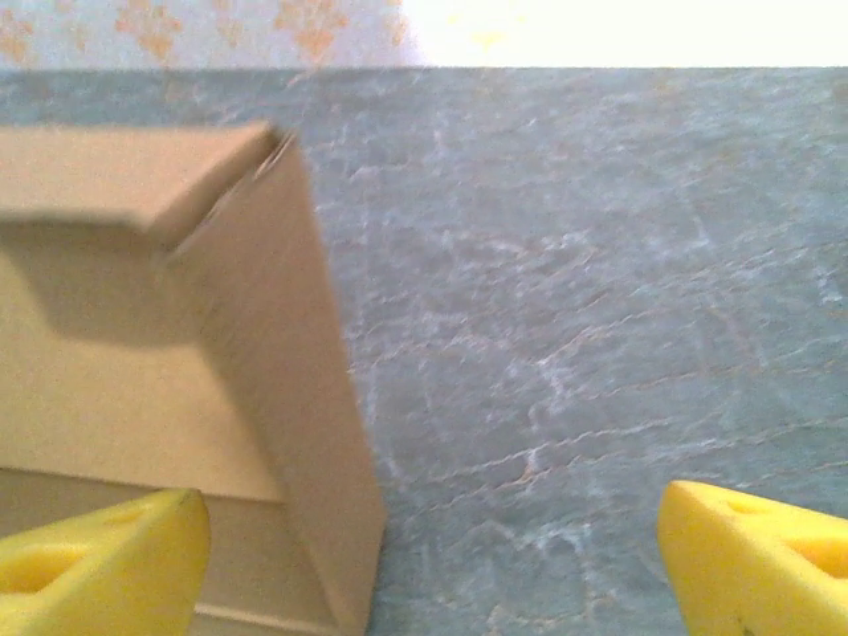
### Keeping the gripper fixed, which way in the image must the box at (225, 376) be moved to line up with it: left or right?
right

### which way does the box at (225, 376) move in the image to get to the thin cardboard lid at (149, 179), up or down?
up

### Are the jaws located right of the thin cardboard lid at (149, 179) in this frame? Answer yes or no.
yes

